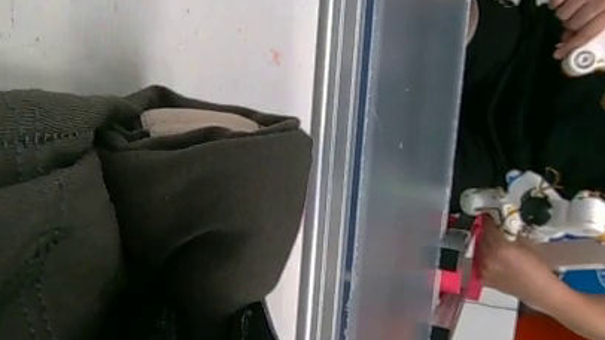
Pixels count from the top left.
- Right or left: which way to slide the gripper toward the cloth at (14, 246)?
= left
